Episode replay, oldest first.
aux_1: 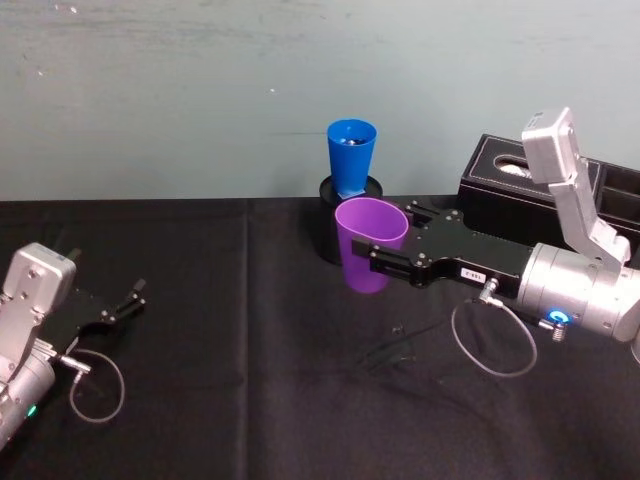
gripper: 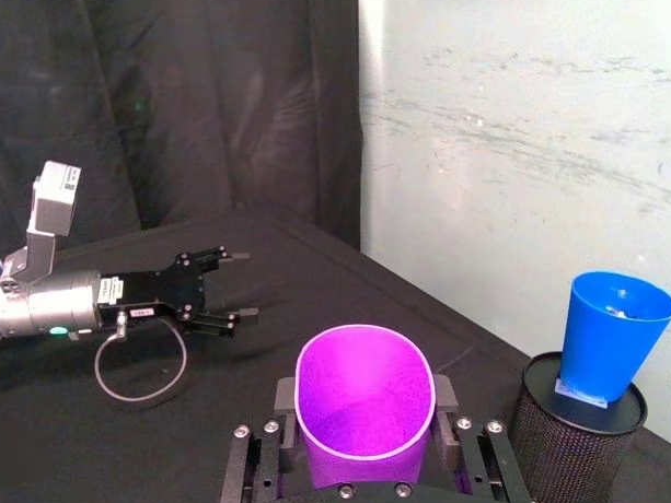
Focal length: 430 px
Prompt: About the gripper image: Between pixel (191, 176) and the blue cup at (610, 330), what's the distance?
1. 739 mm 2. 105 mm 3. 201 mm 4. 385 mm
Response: 1

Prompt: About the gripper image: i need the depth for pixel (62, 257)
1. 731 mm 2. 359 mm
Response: 1

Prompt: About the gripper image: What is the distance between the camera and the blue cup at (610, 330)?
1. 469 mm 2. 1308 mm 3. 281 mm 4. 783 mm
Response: 3

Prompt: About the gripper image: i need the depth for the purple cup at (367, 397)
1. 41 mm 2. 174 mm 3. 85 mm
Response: 2

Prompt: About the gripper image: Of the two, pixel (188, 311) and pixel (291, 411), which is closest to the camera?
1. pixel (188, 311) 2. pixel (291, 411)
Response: 2

